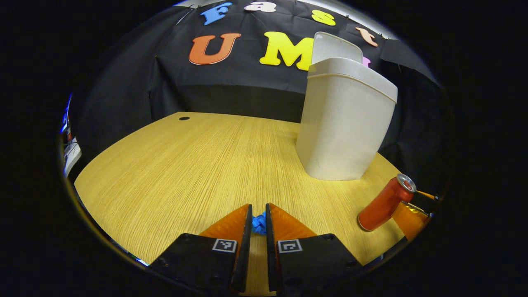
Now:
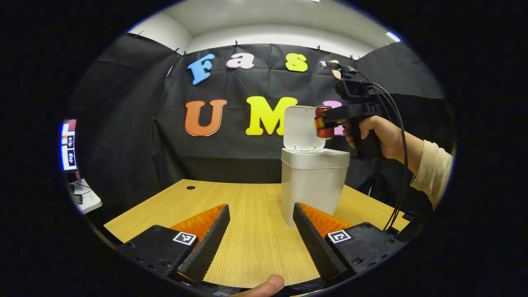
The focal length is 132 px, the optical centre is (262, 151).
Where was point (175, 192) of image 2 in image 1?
[164, 123]
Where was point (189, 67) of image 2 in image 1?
[203, 13]
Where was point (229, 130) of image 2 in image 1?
[240, 58]
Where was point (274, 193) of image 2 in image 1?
[288, 130]
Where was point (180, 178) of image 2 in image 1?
[175, 111]
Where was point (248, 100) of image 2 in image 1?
[266, 33]
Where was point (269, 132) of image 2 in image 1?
[288, 64]
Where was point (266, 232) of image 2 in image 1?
[276, 175]
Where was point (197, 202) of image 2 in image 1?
[186, 133]
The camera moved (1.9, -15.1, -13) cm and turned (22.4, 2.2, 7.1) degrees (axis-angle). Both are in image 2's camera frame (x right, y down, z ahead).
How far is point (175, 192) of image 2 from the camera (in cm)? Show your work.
Match in image 1: (164, 123)
Lens distortion: too large to triangulate
Estimated depth ≈ 57.5 cm
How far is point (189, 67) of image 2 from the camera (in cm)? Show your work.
Match in image 1: (203, 13)
Lens distortion: too large to triangulate
Estimated depth ≈ 81.1 cm
